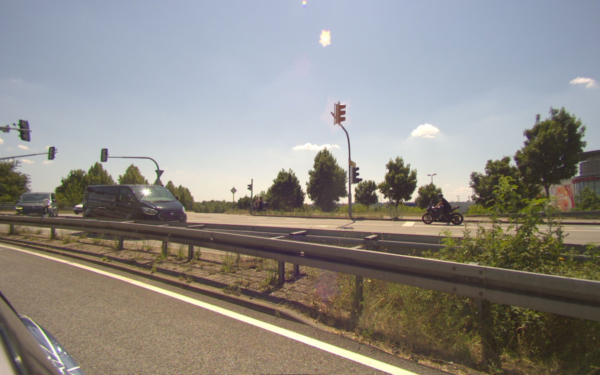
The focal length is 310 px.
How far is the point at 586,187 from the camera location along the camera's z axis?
59573mm

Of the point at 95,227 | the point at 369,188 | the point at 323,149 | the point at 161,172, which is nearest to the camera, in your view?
the point at 95,227

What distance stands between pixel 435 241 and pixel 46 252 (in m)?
11.0

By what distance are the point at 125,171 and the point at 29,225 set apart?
160 feet

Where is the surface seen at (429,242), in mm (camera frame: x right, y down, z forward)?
(4074, 1659, 9495)

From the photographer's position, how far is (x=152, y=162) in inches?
1233

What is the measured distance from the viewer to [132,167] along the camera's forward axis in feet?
180

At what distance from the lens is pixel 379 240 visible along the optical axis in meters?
9.93

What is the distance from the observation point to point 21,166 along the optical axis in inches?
1688

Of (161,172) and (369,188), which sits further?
(369,188)

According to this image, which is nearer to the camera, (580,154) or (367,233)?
(367,233)

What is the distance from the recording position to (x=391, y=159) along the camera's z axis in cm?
4051

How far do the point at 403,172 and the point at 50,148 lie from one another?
40.1m

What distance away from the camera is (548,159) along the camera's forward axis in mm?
22501

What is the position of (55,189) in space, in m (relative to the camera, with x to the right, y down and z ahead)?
(-37.15, 0.40, 48.34)

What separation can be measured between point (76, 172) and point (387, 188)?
48.4 metres

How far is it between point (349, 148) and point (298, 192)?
4943 cm

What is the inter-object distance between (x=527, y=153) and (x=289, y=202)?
2052 inches

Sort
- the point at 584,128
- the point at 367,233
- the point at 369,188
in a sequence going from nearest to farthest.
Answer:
the point at 367,233 < the point at 584,128 < the point at 369,188

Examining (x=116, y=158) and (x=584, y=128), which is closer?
(x=584, y=128)

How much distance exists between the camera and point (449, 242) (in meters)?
9.48

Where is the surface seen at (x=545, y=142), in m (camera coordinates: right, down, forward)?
(17.67, -3.03, 22.03)

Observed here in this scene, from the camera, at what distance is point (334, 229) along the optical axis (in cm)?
1413
